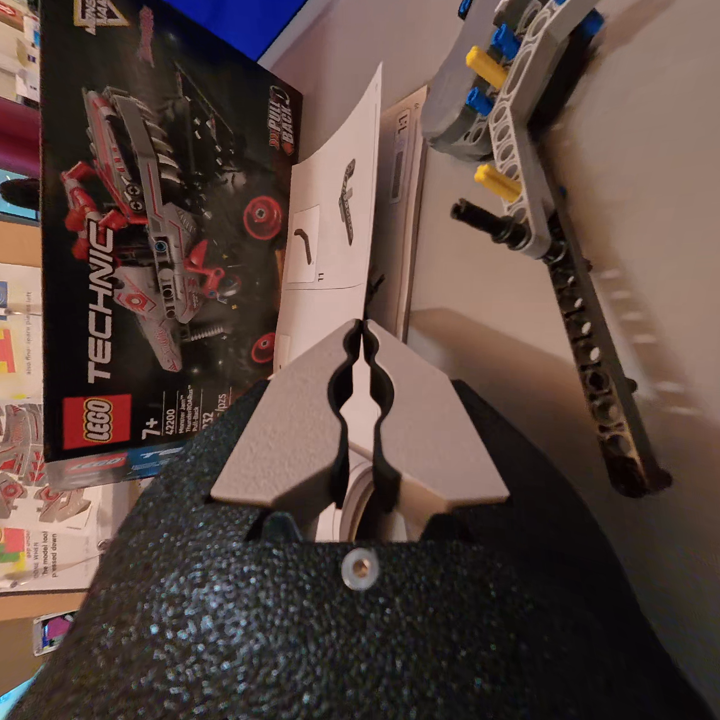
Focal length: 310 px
If I drew a straight line from the spot at pixel (x=366, y=343) to the spot at pixel (x=691, y=21), how long would it be?
[1] 29.0 centimeters
[2] 62.1 centimeters
[3] 6.3 centimeters
[4] 13.5 centimeters
Answer:
4
If I drew a straight line from the spot at pixel (x=540, y=661) to the spot at pixel (x=653, y=92), how long would it be?
[1] 14.8 centimeters
[2] 8.7 centimeters
Answer:
1
If I drew a straight line from the spot at pixel (x=242, y=256) to the spot at pixel (x=4, y=623), how long would it be?
[1] 194.1 centimeters
[2] 89.9 centimeters
Answer:
1
How far away does the spot at pixel (x=540, y=661) sit from the point where this was shot?
[1] 4.1 centimeters
[2] 2.0 centimeters
Answer:
1
Looking at this photo, is the spot at pixel (x=691, y=21) or the spot at pixel (x=4, y=623) farther from where the picture was taken?
[1] the spot at pixel (x=691, y=21)
[2] the spot at pixel (x=4, y=623)
Answer:
2
Which lies at a shorter distance from the camera: the spot at pixel (x=366, y=343) or the spot at pixel (x=242, y=256)?
[1] the spot at pixel (x=242, y=256)
[2] the spot at pixel (x=366, y=343)
Answer:
2
